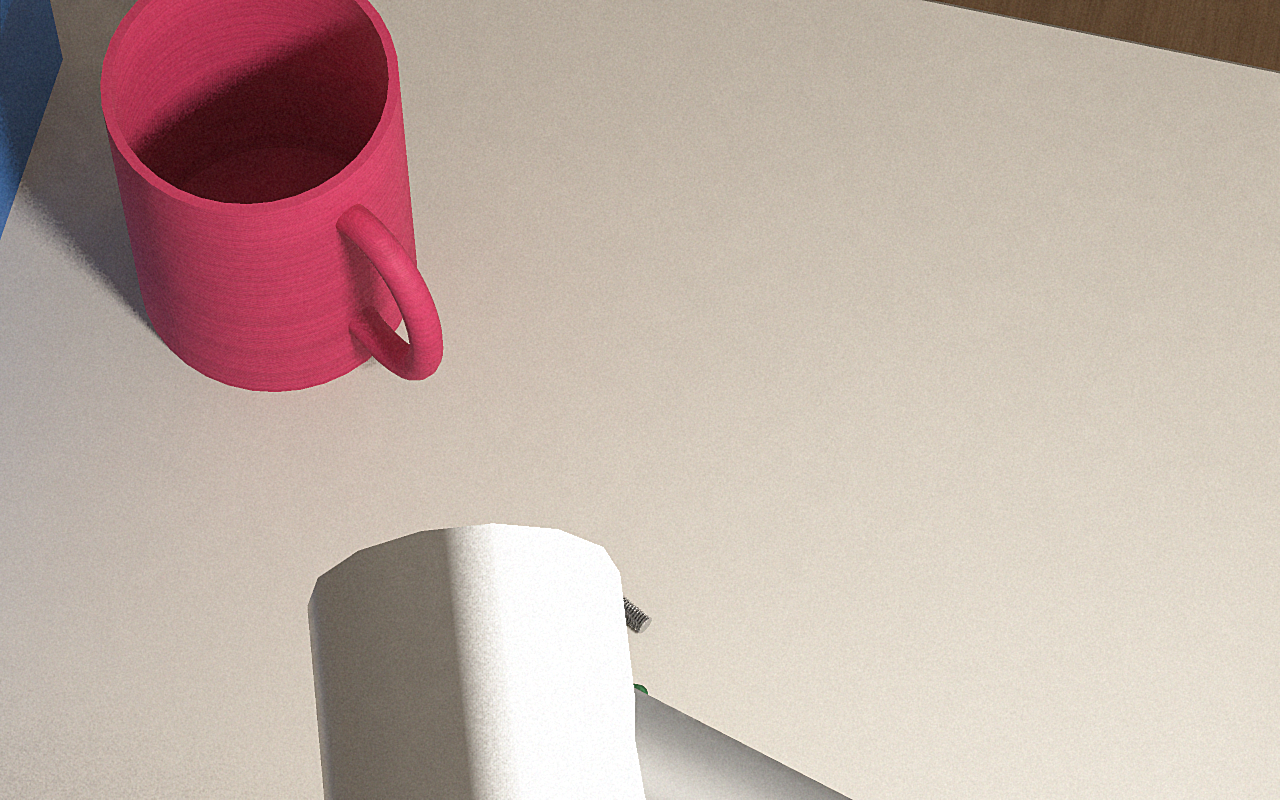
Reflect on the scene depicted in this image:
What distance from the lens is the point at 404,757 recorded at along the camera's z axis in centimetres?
99.9

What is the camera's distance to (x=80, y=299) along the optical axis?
1.47 meters

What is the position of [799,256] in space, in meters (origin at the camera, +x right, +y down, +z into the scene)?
(0.049, -0.044, 1.473)

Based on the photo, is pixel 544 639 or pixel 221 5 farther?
pixel 221 5

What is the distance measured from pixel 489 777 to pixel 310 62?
480 millimetres

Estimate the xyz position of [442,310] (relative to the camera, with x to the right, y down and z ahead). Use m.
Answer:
(-0.060, -0.027, 1.466)

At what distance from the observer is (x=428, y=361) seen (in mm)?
1394

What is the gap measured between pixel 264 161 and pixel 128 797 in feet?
0.69

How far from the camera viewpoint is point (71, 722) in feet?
4.62

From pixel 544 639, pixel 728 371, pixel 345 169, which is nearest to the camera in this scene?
pixel 544 639

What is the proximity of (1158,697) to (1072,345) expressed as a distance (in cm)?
11.7

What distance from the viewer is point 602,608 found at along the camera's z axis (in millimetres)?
1027

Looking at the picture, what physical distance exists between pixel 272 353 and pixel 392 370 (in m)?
0.04

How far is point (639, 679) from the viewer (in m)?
1.41

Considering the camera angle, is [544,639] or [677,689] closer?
[544,639]

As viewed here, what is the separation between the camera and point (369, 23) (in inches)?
54.38

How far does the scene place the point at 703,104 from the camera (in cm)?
149.6

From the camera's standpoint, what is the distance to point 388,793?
1.00 meters

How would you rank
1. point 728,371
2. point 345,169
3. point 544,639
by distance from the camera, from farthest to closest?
point 728,371
point 345,169
point 544,639

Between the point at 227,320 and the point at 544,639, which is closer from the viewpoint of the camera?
the point at 544,639

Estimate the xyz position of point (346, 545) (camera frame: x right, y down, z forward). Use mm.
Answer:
(-87, 43, 1432)

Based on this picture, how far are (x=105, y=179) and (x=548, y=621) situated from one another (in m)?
0.51
